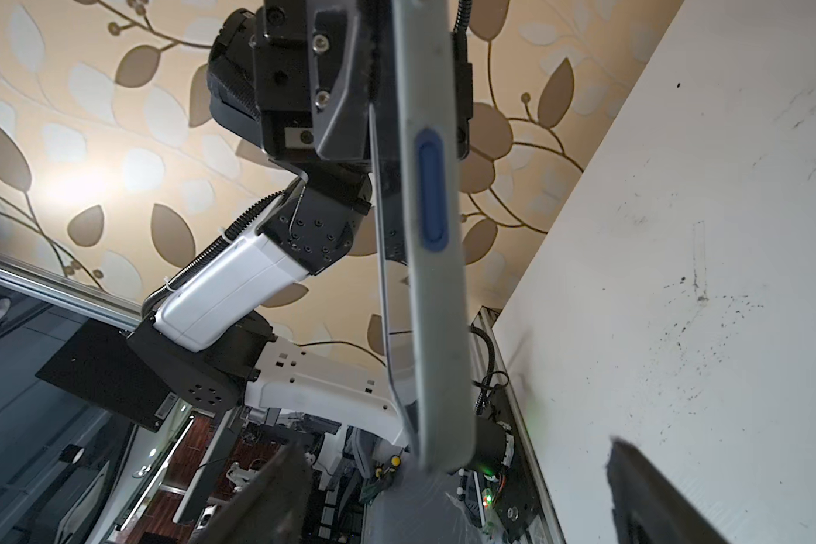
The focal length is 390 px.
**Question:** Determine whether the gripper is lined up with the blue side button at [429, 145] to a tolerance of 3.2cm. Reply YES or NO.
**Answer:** NO

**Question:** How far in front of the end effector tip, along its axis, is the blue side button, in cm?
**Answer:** about 2.1cm

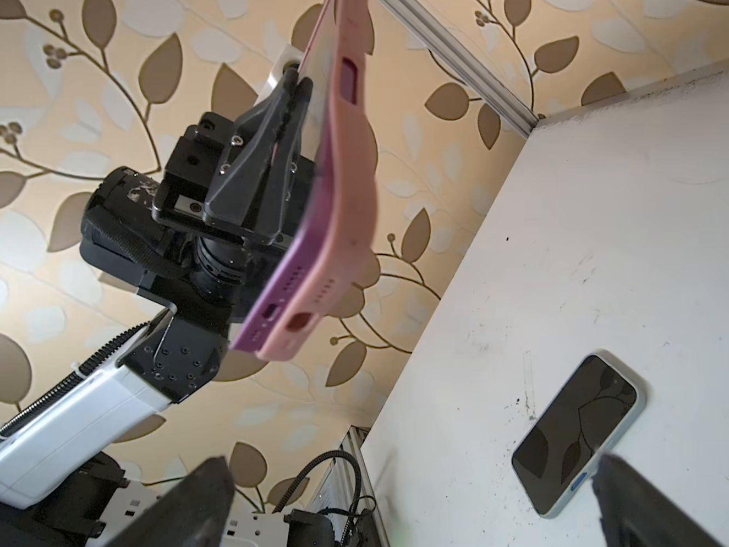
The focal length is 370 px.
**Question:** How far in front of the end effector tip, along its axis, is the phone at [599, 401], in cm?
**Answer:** about 20.3cm

